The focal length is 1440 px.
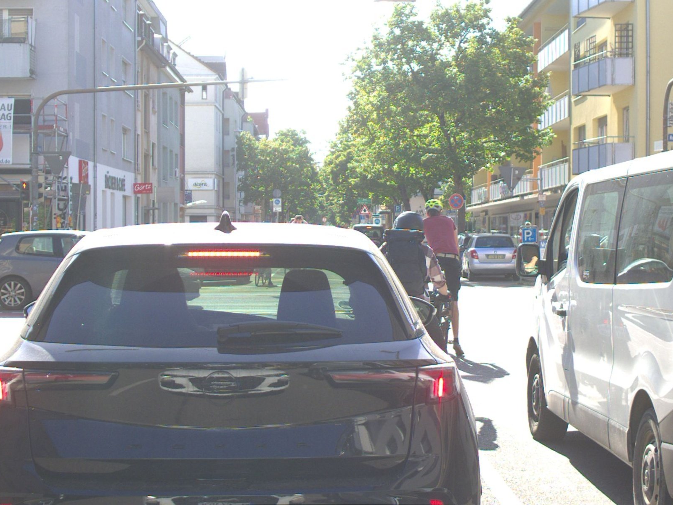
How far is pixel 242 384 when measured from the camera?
455cm

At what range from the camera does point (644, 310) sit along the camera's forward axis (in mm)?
7307

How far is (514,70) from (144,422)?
49.0 m

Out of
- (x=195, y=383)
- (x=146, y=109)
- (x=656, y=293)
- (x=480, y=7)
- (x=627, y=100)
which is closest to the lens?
(x=195, y=383)

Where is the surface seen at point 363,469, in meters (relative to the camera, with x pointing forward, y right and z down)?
(4.60, 0.08, 0.69)

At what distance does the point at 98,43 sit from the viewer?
163 feet

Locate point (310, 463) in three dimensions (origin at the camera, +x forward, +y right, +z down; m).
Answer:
(4.51, -0.08, 0.66)

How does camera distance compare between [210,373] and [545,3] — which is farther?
[545,3]

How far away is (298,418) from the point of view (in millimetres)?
4569

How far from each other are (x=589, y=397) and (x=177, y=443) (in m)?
4.72

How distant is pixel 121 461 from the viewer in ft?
15.0

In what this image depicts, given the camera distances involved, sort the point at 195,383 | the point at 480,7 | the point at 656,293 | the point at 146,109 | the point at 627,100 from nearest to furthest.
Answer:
1. the point at 195,383
2. the point at 656,293
3. the point at 627,100
4. the point at 480,7
5. the point at 146,109

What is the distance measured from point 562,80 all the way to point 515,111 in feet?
8.61

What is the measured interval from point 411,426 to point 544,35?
6769 cm

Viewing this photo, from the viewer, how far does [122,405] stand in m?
4.51

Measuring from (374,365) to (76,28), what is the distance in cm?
4371

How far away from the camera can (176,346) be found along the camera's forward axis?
15.4ft

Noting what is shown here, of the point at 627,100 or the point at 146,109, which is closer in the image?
the point at 627,100

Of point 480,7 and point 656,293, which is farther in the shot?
point 480,7

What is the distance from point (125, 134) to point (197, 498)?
53.4 metres

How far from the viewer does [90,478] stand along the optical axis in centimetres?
442

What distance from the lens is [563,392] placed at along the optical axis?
32.1 feet

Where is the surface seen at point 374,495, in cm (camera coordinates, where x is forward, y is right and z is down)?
(462, 12, 77)
